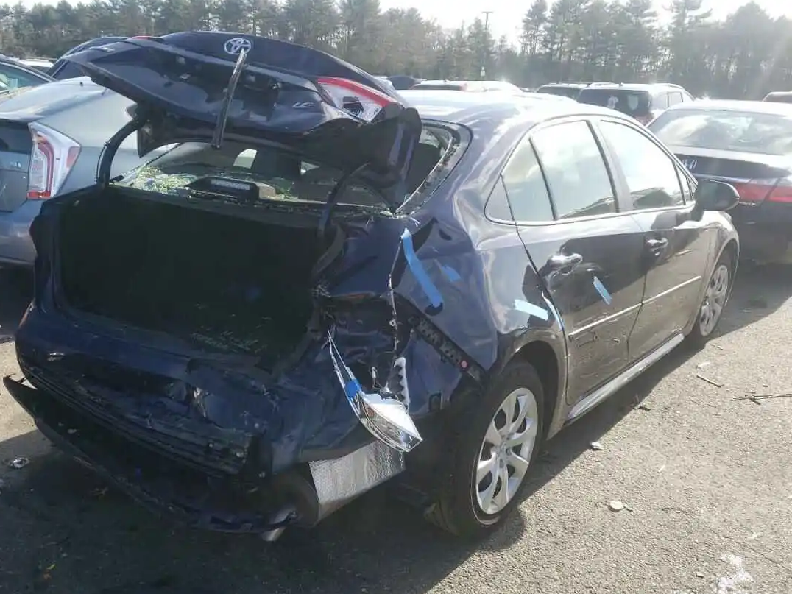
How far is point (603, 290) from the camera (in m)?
3.727
